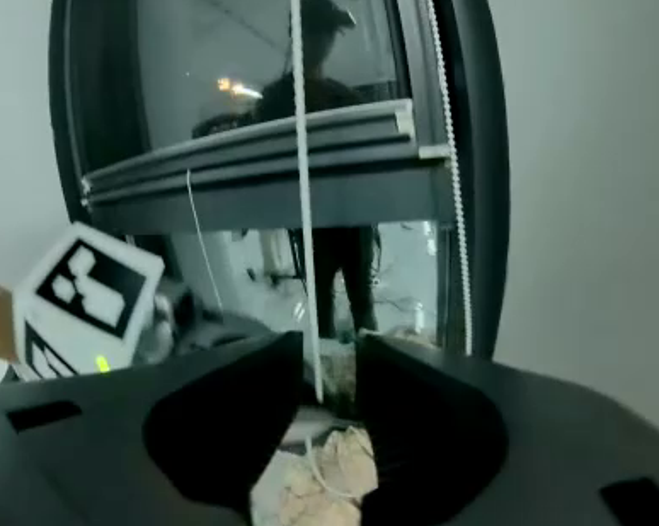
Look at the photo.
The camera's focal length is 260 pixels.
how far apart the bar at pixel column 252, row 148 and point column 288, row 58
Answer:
They're about 13.0 cm apart.
